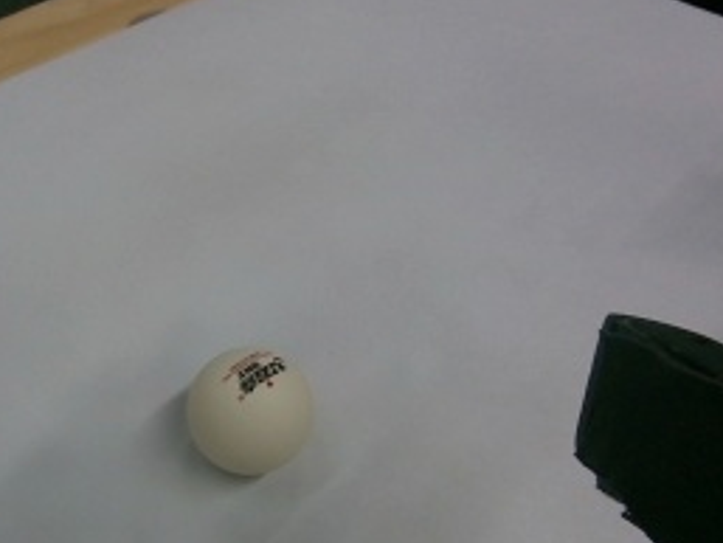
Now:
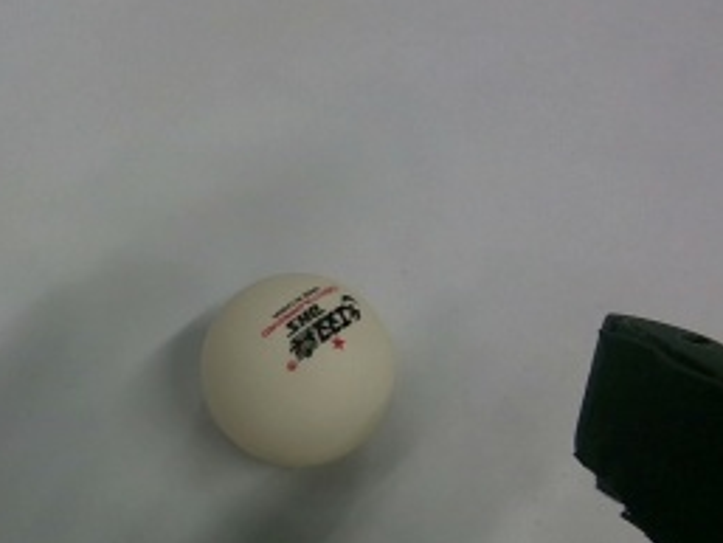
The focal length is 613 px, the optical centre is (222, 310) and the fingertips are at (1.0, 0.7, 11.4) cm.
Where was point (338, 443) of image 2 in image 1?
[277, 452]
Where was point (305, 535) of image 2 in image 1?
[269, 532]
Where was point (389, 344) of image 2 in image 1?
[307, 388]
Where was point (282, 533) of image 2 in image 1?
[250, 529]
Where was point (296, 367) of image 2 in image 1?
[244, 398]
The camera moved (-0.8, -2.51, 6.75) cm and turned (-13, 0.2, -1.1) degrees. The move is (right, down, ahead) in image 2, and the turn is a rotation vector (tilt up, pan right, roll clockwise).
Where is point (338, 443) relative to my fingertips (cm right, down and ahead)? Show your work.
In image 1: (277, 452)
Lens distortion: small
Corrected for the turn = (277, 452) rotated by (13, -0.2, 1.1) degrees = (272, 311)
Shift in y = 311 - 443 = -132 px
Pixels from centre = 311 - 310 = 1 px
Depth = (focal length * move down - pixels from centre * move ahead) / shift = (613 * (-2.51) - 1 * 6.75) / (-132) = (-1538.63 - 6.75) / (-132) = -1545.38 / (-132) = 11.7 cm
Right of the camera = (x - centre x) * depth / focal length = (338 - 222) * 11.7 / 613 = 2.2 cm
Down from the camera = (y - centre y) * depth / focal length = (443 - 310) * 11.7 / 613 = 2.5 cm
From the fingertips = (right, down, depth) - fingertips = (2.2, 2.5, 11.7) - (1.0, 0.7, 11.4) = (1.2, 1.8, 0.3) cm
If I closed now, would that point be between the fingertips? no
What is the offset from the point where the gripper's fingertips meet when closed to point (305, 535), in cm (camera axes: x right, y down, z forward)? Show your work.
In image 1: (269, 532)
Lens distortion: small
Corrected for the turn = (269, 532) rotated by (13, -0.2, 1.1) degrees = (262, 385)
Shift in y = 385 - 535 = -150 px
Pixels from centre = 385 - 310 = 75 px
Depth = (focal length * move down - pixels from centre * move ahead) / shift = (613 * (-2.51) - 75 * 6.75) / (-150) = (-1538.63 - 506.25) / (-150) = -2044.88 / (-150) = 13.6 cm
Right of the camera = (x - centre x) * depth / focal length = (305 - 222) * 13.6 / 613 = 1.8 cm
Down from the camera = (y - centre y) * depth / focal length = (535 - 310) * 13.6 / 613 = 5.0 cm
From the fingertips = (right, down, depth) - fingertips = (1.8, 5.0, 13.6) - (1.0, 0.7, 11.4) = (0.8, 4.3, 2.2) cm
If I closed now, would that point be between the fingertips? no
